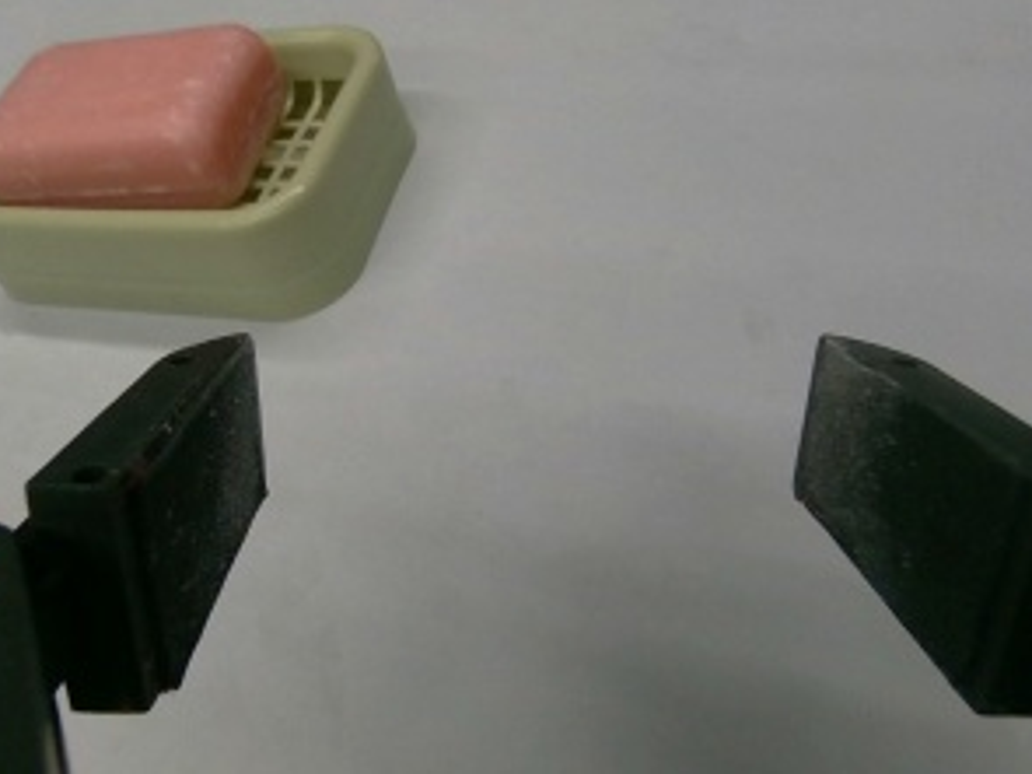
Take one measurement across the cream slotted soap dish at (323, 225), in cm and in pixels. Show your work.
True size ≈ 12.8 cm
Opposite edges: (8, 291), (411, 121)
Apparent size = √((411 − 8)² + (291 − 121)²) = 437 px
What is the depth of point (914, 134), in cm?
19.5
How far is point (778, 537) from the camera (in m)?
0.142
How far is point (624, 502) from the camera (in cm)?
15.2
